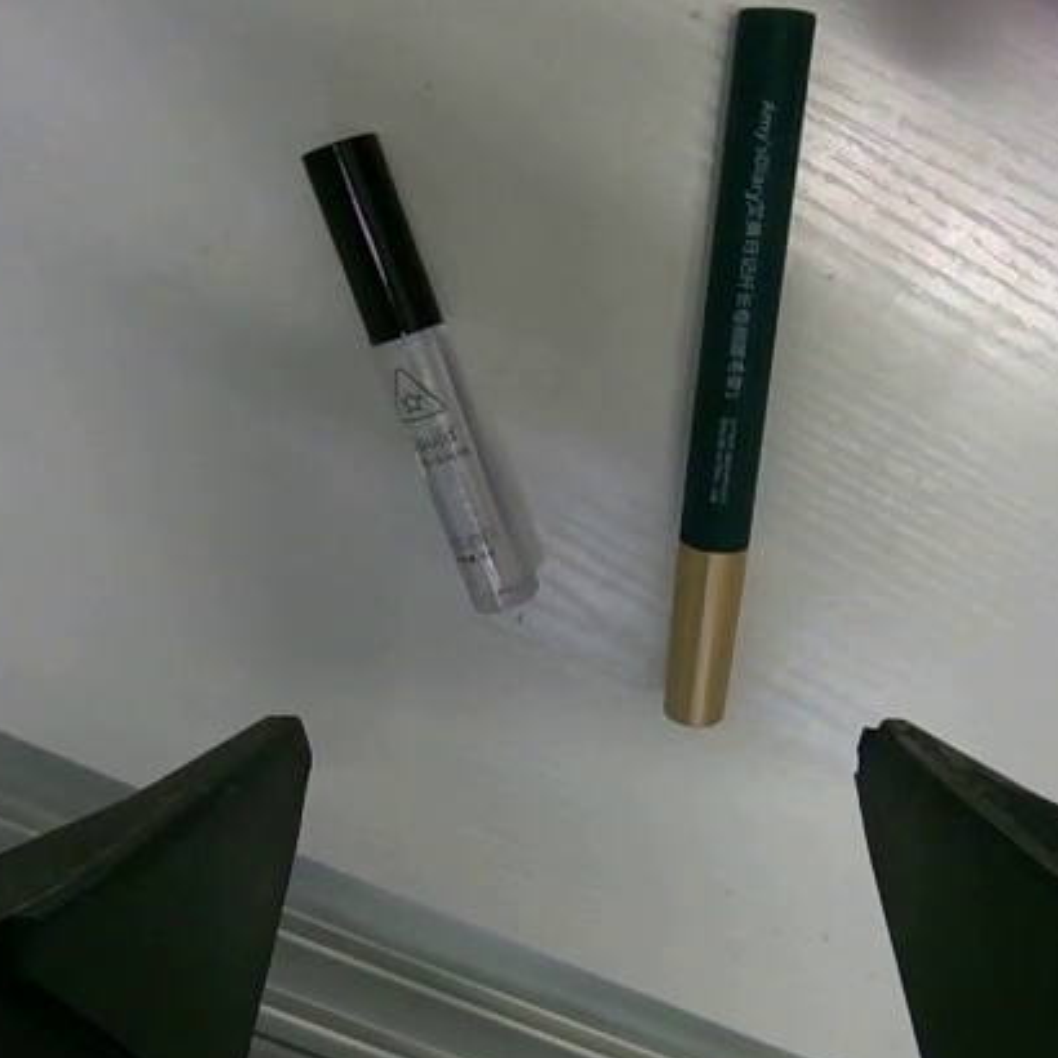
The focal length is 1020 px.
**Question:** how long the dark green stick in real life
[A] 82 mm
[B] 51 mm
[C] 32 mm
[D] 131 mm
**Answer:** D

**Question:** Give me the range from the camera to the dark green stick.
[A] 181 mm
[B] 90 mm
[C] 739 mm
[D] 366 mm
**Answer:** A

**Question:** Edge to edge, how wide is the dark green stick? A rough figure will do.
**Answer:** 13 mm.

